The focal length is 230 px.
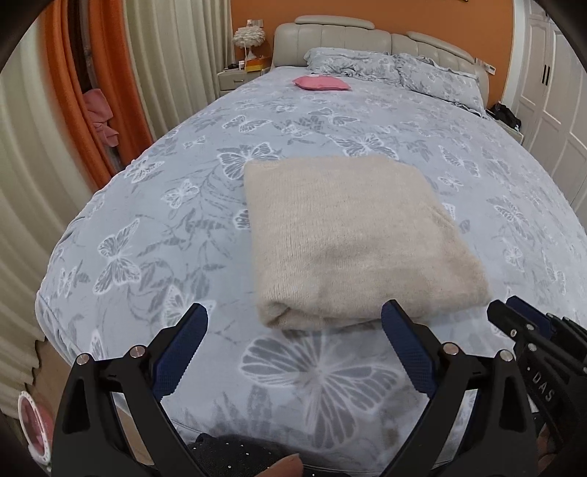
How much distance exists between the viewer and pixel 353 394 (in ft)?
0.543

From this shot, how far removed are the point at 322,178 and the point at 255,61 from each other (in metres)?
1.865

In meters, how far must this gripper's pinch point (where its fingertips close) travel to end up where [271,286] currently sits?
0.036

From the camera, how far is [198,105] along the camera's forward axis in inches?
55.02

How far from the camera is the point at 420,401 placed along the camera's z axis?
0.151 meters

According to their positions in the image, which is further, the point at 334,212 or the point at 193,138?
the point at 193,138

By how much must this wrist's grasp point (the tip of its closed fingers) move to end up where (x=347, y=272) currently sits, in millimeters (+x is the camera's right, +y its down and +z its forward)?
(46, -6, 53)

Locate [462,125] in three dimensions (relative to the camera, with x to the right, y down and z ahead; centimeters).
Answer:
(74.5, -49.7, 68.8)

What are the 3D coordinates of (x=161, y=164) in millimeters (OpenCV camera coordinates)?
(-294, -165, 424)

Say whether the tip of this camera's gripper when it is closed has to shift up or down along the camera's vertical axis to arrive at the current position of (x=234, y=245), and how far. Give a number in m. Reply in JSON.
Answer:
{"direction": "up", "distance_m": 0.026}

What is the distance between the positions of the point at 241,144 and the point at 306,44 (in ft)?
4.845

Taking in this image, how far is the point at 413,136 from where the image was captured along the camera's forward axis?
1.714 ft

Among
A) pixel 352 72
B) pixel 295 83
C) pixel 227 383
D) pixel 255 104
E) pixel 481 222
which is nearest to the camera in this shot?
pixel 227 383

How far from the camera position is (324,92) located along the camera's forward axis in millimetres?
790

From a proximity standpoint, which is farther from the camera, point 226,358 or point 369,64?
point 369,64

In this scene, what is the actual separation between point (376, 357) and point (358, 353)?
0.019 meters

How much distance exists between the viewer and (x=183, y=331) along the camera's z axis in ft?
0.270

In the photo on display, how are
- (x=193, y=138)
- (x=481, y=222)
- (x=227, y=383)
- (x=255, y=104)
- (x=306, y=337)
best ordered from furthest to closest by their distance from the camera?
(x=255, y=104) → (x=193, y=138) → (x=481, y=222) → (x=306, y=337) → (x=227, y=383)

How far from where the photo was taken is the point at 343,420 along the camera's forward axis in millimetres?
149

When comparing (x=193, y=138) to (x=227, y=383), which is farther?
(x=193, y=138)

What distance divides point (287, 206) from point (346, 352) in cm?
15.3

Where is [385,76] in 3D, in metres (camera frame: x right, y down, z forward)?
(0.577, -1.004, 1.046)

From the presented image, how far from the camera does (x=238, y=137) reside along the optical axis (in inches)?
19.09

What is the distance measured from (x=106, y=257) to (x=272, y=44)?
207.3cm

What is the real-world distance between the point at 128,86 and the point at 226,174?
109.2cm

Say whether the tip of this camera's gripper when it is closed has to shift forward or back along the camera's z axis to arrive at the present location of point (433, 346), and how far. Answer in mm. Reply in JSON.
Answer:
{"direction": "back", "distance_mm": 63}

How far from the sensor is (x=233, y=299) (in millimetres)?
233
